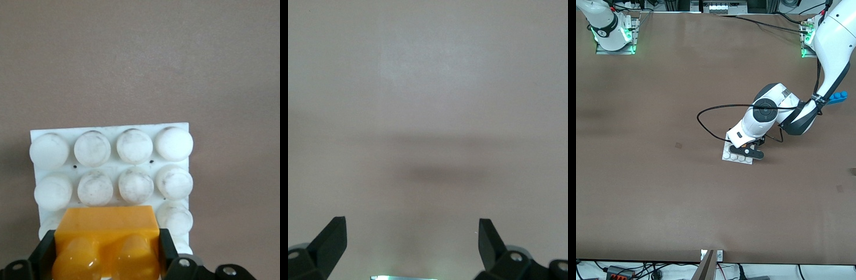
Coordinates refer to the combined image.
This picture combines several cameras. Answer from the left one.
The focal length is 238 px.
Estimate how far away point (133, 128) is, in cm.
18.8
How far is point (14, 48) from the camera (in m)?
0.179
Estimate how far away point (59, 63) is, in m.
0.184
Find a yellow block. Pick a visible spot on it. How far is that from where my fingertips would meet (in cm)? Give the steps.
Where the fingertips would meet: at (108, 239), depth: about 16.4 cm
Yellow block: at (107, 245), depth: about 13.8 cm
Ahead = object depth - fingertip depth = 13.8 - 16.4 = -2.6 cm
Right of the fingertips: about 0.1 cm
Down from the fingertips: about -0.6 cm
Straight-line distance = sqrt(ahead^2 + right^2 + down^2) = sqrt((-2.6)^2 + 0.1^2 + (-0.6)^2) = 2.7 cm
